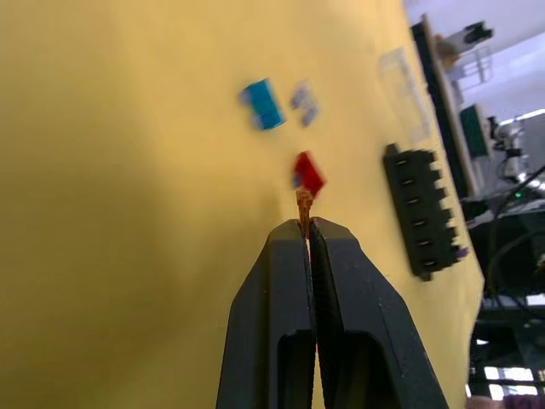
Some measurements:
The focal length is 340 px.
> Please tell me the depth of the spot at 306,230 as seen from the camera.
It's about 9.7 cm away.
> Which of the spot at 433,177 and the spot at 253,124 is at the front, depth-wise?
The spot at 253,124 is in front.
> Quick one: depth of the spot @ 304,204?
I'd estimate 10.9 cm.
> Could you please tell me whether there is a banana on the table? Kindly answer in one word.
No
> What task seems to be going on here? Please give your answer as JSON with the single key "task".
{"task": "handling small colored fuse-like pieces near a black slotted holder"}
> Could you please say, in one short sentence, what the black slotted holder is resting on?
The black slotted holder is on the yellow tabletop.
